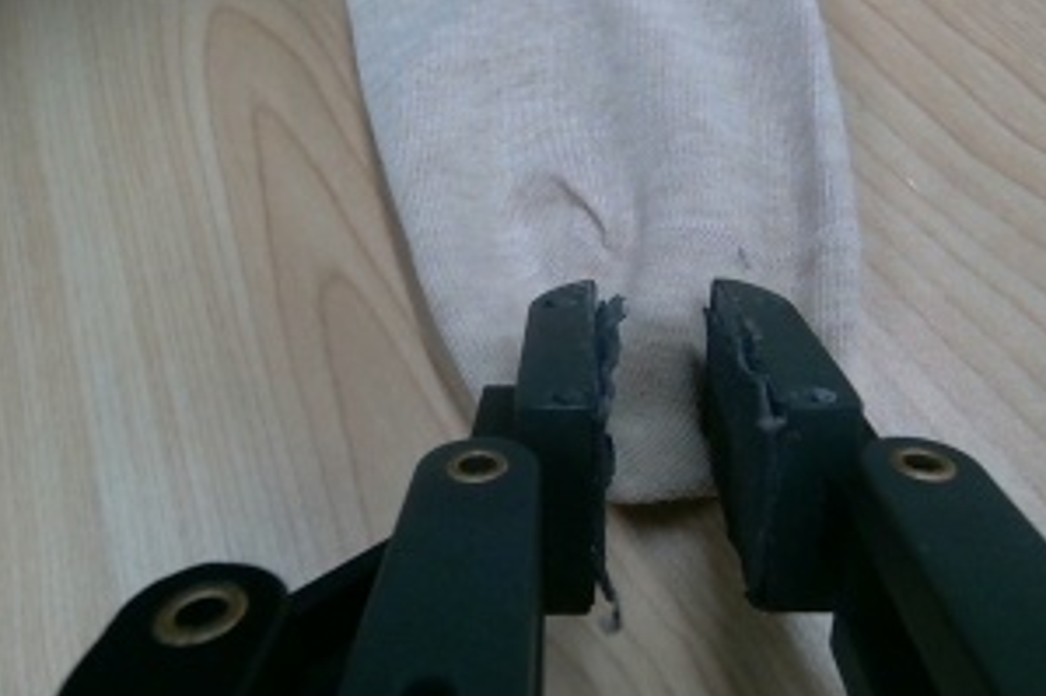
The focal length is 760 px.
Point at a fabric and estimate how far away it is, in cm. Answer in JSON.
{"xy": [592, 40], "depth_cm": 14.5}
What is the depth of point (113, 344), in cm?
13.4
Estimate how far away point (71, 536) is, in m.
0.117
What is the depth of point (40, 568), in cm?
11.5
